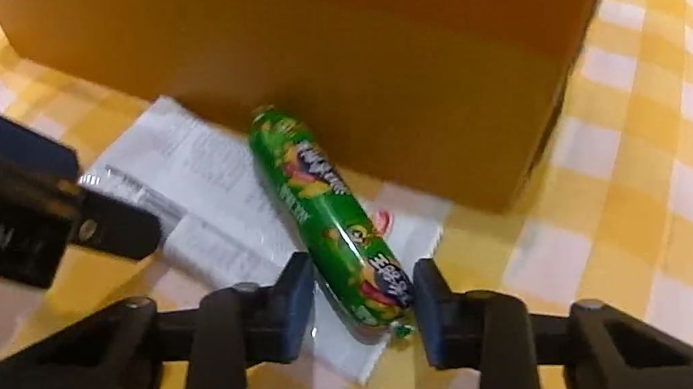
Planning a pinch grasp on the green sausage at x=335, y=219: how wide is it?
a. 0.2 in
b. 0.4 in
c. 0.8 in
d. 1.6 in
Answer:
c. 0.8 in
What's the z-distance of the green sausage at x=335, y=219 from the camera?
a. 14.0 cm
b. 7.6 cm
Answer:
a. 14.0 cm
